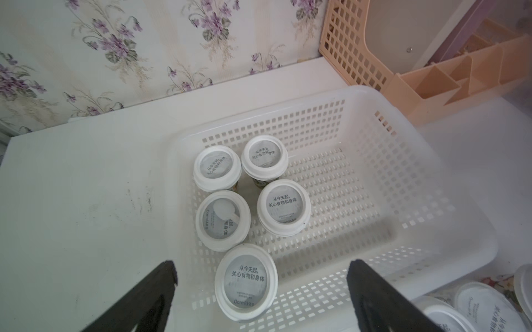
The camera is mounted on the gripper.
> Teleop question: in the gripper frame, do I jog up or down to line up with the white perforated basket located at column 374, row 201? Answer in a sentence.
In the gripper's frame, the vertical direction toward the white perforated basket located at column 374, row 201 is down.
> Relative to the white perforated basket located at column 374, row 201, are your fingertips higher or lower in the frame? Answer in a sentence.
The fingertips are lower in the frame.
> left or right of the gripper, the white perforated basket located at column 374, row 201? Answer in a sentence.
Relative to the end effector, the white perforated basket located at column 374, row 201 falls on the right.
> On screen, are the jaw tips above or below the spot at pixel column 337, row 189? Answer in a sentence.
In the photo, the jaw tips are below the spot at pixel column 337, row 189.
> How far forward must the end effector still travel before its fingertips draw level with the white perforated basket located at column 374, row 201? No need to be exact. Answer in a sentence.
Only counting the approach direction, the white perforated basket located at column 374, row 201 is forward of the fingertip plane by 20 cm.
